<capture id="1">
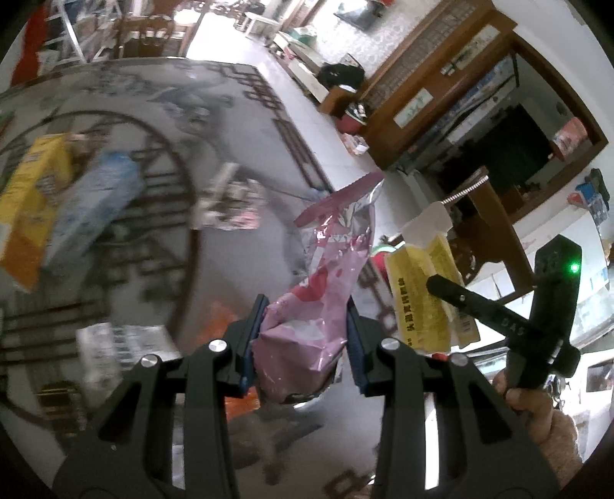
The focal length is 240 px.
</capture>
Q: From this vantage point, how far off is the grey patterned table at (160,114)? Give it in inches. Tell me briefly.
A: Its depth is about 11.3 in.
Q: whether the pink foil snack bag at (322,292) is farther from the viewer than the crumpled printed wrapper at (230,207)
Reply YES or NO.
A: NO
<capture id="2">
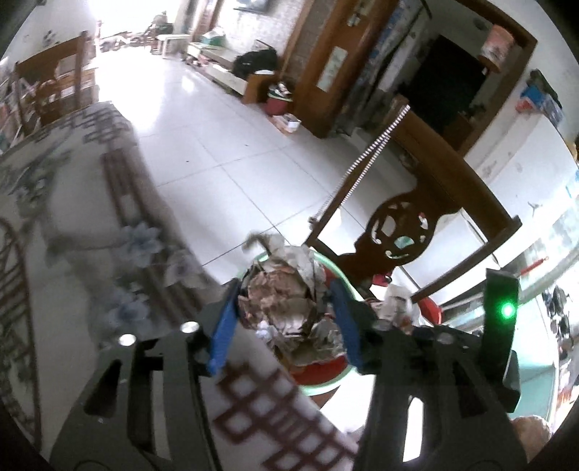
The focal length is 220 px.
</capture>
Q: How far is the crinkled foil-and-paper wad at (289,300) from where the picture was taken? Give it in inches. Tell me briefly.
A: Around 4.3 in.
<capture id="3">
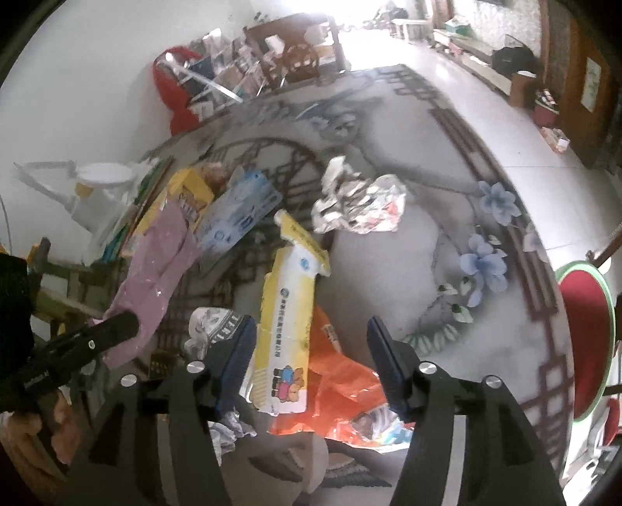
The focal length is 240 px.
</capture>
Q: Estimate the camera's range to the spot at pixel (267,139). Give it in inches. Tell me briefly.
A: 15.1 in.
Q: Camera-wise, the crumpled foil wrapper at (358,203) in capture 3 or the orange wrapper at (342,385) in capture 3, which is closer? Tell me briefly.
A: Going with the orange wrapper.
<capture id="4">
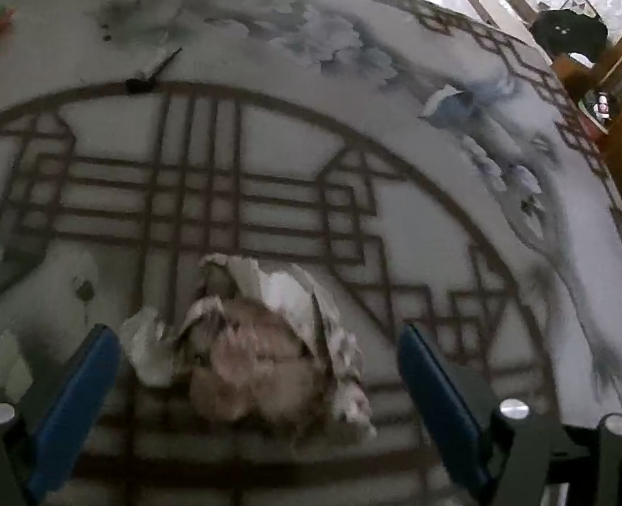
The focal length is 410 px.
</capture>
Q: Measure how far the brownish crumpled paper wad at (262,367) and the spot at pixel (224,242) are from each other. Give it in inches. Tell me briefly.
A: My estimate is 3.5 in.
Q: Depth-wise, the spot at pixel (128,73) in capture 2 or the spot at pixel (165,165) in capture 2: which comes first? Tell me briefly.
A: The spot at pixel (165,165) in capture 2 is in front.
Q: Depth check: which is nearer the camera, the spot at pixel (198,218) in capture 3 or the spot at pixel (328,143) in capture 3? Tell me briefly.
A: The spot at pixel (198,218) in capture 3 is nearer.
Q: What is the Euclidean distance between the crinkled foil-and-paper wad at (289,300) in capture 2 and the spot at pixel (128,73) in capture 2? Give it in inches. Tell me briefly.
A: ~151.2 in
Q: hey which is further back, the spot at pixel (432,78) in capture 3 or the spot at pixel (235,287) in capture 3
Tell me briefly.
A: The spot at pixel (432,78) in capture 3 is further.
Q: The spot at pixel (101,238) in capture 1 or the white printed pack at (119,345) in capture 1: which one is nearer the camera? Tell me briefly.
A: Going with the white printed pack at (119,345) in capture 1.
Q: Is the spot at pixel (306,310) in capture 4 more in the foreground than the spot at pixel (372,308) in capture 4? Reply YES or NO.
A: YES
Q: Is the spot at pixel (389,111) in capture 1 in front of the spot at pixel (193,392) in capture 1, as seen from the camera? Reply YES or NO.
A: NO
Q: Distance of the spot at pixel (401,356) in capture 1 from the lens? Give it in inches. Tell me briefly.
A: Looks like 2.7 in.
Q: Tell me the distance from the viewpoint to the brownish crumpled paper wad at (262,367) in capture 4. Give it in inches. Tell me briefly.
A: It's 4.5 in away.
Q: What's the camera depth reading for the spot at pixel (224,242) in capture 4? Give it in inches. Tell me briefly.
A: Approximately 7.5 in.
